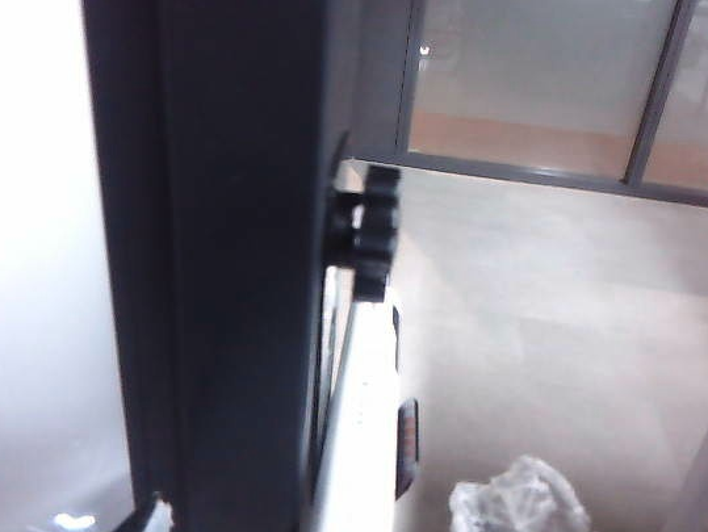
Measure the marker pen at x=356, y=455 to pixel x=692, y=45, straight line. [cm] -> 260.7 centimeters
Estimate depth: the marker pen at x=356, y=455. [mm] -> 115 millimeters
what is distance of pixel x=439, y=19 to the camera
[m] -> 2.260 meters
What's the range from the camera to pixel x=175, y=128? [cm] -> 8.8 centimeters
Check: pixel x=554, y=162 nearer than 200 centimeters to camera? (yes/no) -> no
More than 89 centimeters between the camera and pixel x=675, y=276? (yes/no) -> yes
